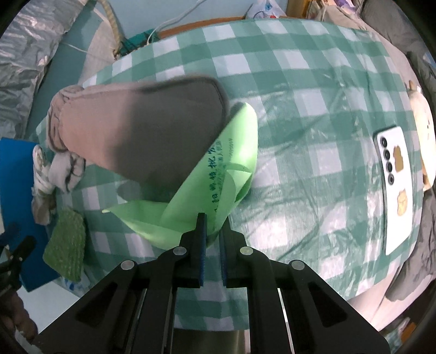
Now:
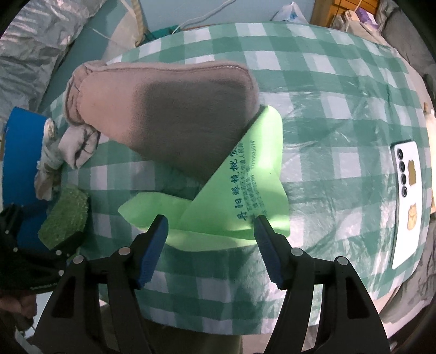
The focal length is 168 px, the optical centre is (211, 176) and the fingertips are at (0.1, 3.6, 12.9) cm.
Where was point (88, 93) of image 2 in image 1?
[67, 122]
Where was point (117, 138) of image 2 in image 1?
[100, 162]
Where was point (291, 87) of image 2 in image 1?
[263, 89]
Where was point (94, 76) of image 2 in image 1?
[71, 103]
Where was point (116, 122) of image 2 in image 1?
[97, 147]
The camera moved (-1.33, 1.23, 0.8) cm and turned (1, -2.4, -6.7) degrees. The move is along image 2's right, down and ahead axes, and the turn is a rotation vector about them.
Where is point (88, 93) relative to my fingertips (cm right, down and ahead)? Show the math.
Match in image 1: (67, 122)
Lens distortion: too large to triangulate
Depth ~ 11.9 cm
Right of the camera ~ -12.3 cm
Down from the camera ~ -8.2 cm
From the fingertips = (right, down, depth) - fingertips = (-12.3, -8.2, 11.9) - (0.1, 3.6, 12.9) = (-12.4, -11.8, -1.0) cm
Between the fingers? no
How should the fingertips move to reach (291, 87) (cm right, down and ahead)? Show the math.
Match in image 1: (263, 89)
Lens distortion: too large to triangulate
Depth ~ 13.7 cm
Right of the camera ~ 8.1 cm
Down from the camera ~ -8.9 cm
From the fingertips = (right, down, depth) - fingertips = (8.1, -8.9, 13.7) - (0.1, 3.6, 12.9) = (8.0, -12.5, 0.8) cm
Between the fingers? no
